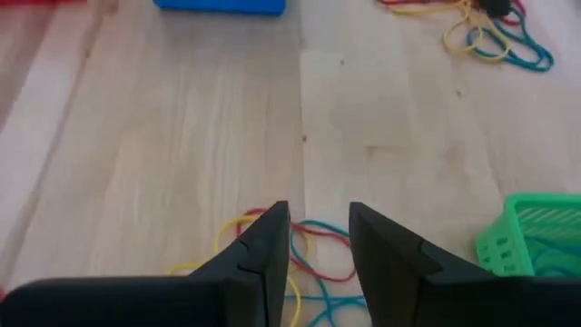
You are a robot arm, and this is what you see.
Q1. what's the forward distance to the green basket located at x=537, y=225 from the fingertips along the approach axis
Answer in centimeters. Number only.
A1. 5.2

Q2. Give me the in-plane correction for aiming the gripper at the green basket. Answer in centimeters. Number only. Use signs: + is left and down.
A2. -13.3, 3.8

